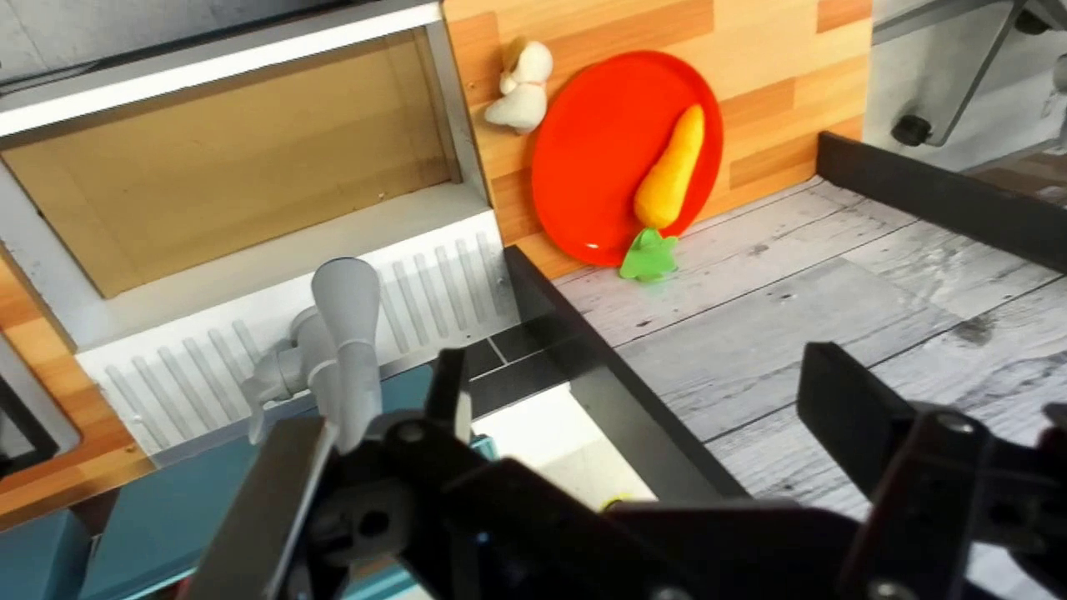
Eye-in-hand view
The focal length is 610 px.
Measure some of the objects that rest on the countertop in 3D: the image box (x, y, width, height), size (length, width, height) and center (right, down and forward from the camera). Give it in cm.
white dog figurine: [485, 38, 69, 96], [6.0, 3.4, 4.4], [-1.1, -15.6, 44.7] cm
red plate: [532, 52, 191, 215], [17.4, 15.7, 1.9], [7.7, -11.8, 51.1] cm

